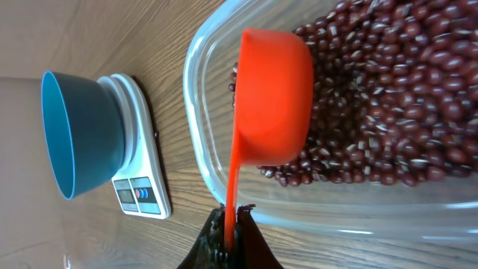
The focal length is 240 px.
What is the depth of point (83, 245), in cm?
73.7
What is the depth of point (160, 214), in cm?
33.1
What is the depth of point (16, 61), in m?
0.731
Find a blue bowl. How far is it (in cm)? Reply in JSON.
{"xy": [80, 110], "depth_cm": 26.7}
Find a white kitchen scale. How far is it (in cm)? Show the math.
Location: (138, 182)
Edge pixels: (114, 74), (146, 217)
Size in the image = √((146 − 114)² + (217 − 74)²) = 147 px
Real size ≈ 21.6 cm
Depth = focal length × real size ÷ size in the image = 240 × 21.6 ÷ 147 = 35.3 cm
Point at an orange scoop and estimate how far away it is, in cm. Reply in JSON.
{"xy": [274, 83], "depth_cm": 9.0}
